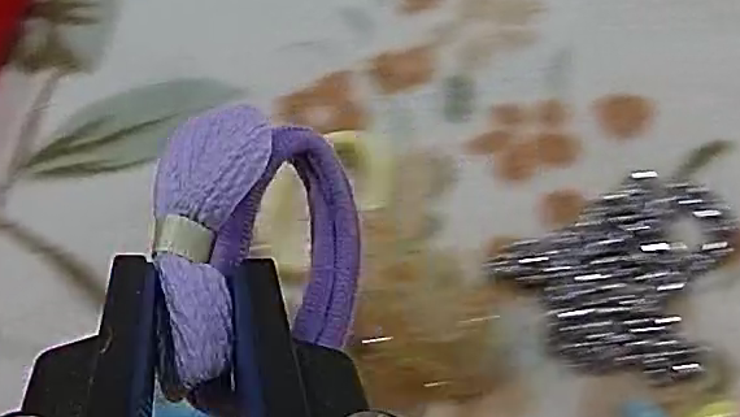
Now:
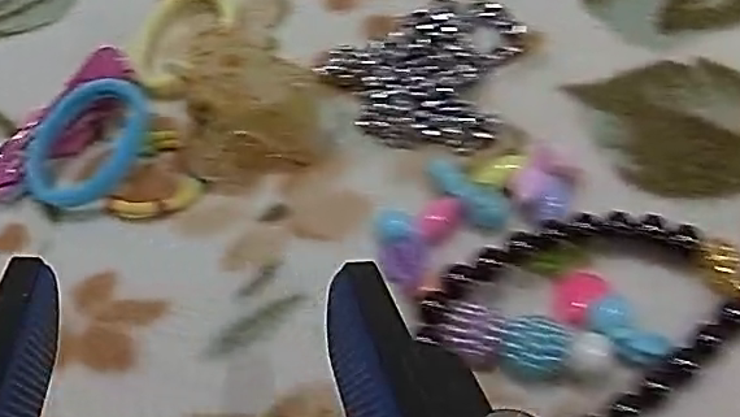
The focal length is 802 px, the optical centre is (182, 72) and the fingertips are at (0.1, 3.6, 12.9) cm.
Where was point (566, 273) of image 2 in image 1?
out of view
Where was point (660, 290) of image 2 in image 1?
out of view
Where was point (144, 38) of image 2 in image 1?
[272, 195]
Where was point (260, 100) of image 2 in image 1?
[420, 299]
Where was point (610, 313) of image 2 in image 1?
out of view
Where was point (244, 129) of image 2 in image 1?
[401, 337]
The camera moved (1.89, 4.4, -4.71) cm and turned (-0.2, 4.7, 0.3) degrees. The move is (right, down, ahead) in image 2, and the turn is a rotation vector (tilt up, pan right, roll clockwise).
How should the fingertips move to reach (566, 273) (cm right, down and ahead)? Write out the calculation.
Match in image 1: out of view, so can't triangulate
Depth ≈ 15.4 cm
Right of the camera ≈ 8.2 cm
Down from the camera ≈ 4.3 cm
Offset = (right, down, depth) - fingertips = (8.2, 4.3, 15.4) - (0.1, 3.6, 12.9) = (8.1, 0.7, 2.5) cm
Would closing now pinch that exact spot? no
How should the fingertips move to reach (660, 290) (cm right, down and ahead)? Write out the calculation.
Match in image 1: out of view, so can't triangulate
Depth ≈ 14.2 cm
Right of the camera ≈ 10.0 cm
Down from the camera ≈ 4.6 cm
Offset = (right, down, depth) - fingertips = (10.0, 4.6, 14.2) - (0.1, 3.6, 12.9) = (9.9, 1.0, 1.3) cm
Would closing now pinch that exact spot? no
